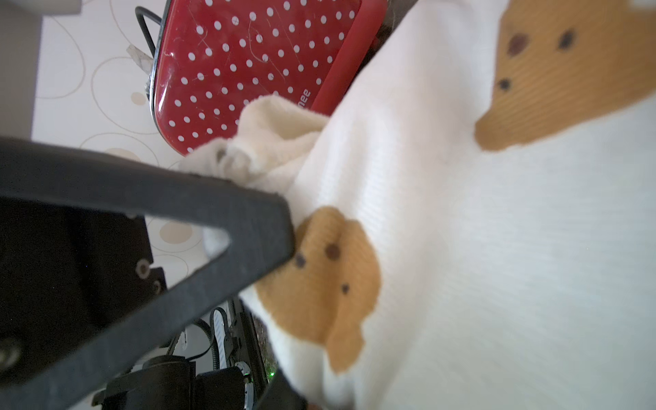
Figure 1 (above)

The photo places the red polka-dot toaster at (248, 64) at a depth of 24 centimetres.
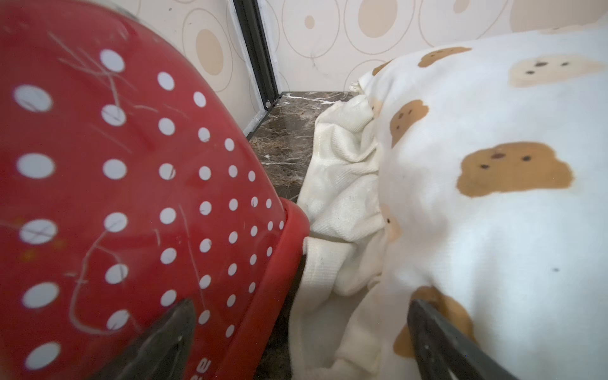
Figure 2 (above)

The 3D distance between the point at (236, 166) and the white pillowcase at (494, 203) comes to 13 centimetres.
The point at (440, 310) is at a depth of 9 centimetres.
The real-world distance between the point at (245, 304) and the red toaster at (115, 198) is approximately 9 centimetres.
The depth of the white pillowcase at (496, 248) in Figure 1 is 5 centimetres.
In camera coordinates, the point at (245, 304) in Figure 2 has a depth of 13 centimetres.
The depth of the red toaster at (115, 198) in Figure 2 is 7 centimetres.
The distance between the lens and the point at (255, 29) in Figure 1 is 23 centimetres.
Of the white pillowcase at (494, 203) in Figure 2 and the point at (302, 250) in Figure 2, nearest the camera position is the white pillowcase at (494, 203) in Figure 2.
